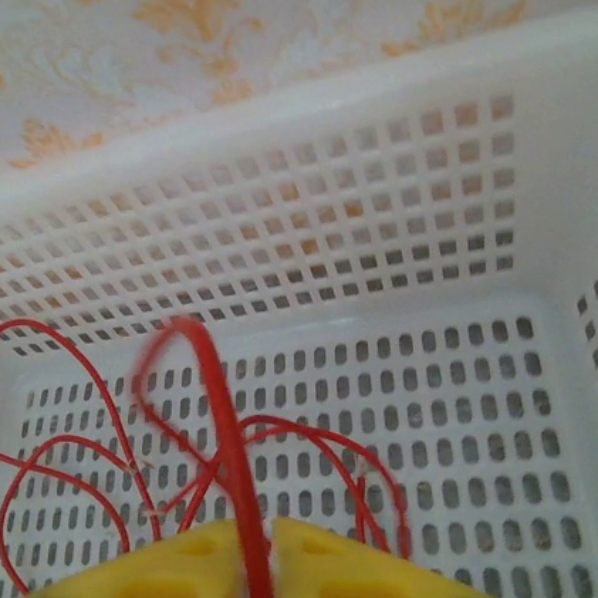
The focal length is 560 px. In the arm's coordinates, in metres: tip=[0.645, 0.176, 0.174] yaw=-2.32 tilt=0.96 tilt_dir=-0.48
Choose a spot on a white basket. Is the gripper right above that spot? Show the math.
White basket: pixel (439, 252)
Going straight down, the gripper lands at: (388, 579)
Error right in the image ~ 0.036 m
Error up in the image ~ 0.120 m
Image right, in the arm's axes = (cos(yaw), sin(yaw)) = (cos(-2.32), sin(-2.32)) = (-0.681, -0.732)
Image up, in the arm's axes = (-sin(yaw), cos(yaw)) = (0.732, -0.681)
Move = error right * image right + error up * image up = 0.036 * (-0.681, -0.732) + 0.120 * (0.732, -0.681) = (0.063, -0.108) m
Goal = tip + move = (0.645, 0.176) + (0.063, -0.108) = (0.708, 0.068) m
Length of the move = sqrt(0.063**2 + (-0.108)**2) = 0.125 m
Lined up (within 0.02 m)? 0.125 >= 0.02, so no
